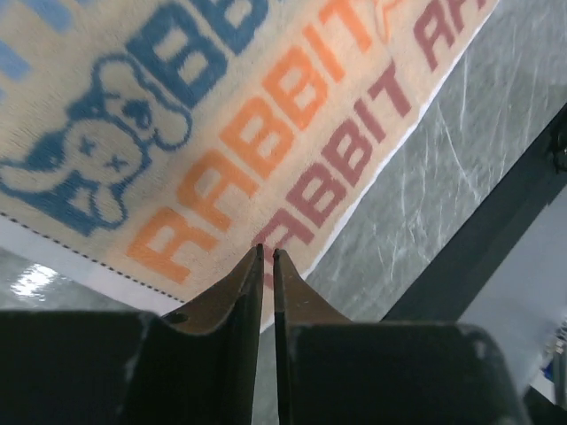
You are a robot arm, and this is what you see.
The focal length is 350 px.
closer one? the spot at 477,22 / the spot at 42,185 spot at 42,185
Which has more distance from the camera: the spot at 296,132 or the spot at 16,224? spot at 296,132
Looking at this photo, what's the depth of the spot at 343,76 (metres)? 0.229
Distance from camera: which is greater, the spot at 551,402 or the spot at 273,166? spot at 551,402
